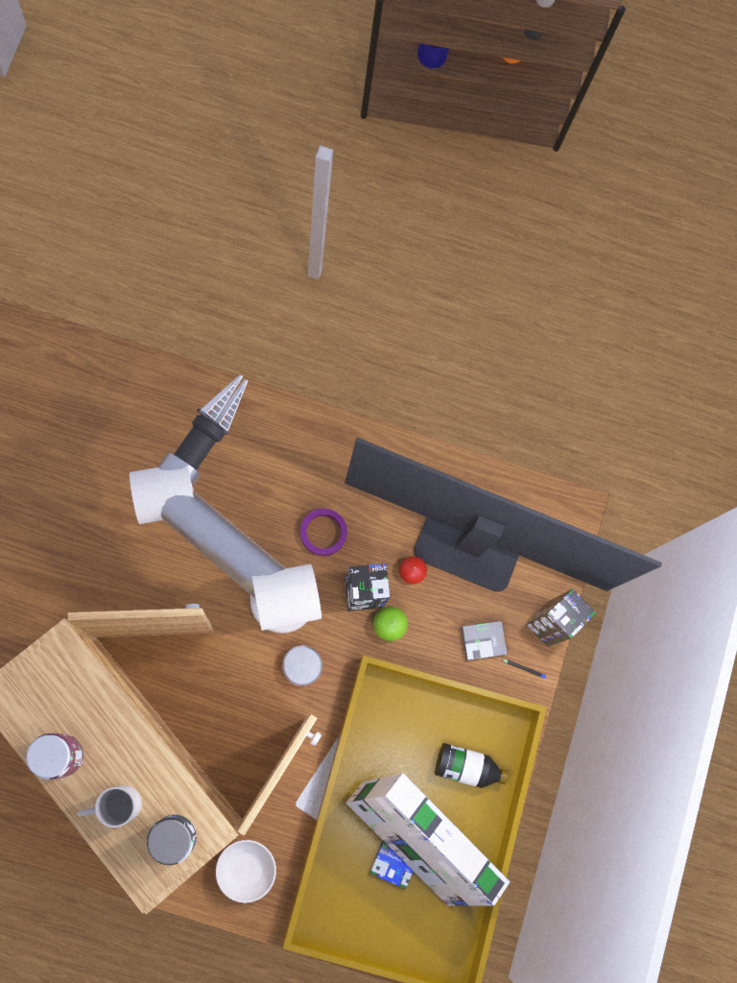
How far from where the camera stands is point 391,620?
8.354ft

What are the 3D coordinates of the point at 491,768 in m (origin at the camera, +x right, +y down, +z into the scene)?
(0.256, 0.574, 2.502)

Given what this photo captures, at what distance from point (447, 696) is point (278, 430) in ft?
2.263

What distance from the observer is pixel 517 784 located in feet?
8.326

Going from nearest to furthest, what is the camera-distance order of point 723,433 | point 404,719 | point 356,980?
point 404,719 → point 356,980 → point 723,433

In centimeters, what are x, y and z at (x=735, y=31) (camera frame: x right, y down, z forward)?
(116.5, -146.0, 382.8)

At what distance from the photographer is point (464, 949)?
8.154ft

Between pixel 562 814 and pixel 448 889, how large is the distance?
2.741 ft

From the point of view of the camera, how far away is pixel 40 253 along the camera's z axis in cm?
350.8

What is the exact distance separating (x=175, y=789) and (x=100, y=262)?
187.0cm

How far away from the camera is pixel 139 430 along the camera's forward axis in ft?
8.723

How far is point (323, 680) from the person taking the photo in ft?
8.459

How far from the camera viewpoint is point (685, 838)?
2.259 meters

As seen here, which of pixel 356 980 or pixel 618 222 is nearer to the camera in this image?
pixel 356 980

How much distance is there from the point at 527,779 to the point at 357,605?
1.650 feet

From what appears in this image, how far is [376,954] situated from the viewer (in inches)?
97.27

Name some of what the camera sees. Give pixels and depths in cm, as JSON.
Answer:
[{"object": "monitor", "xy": [485, 520], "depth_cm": 238.8}, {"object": "jar", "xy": [171, 839], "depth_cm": 202.3}]

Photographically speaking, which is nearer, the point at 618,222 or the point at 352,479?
the point at 352,479
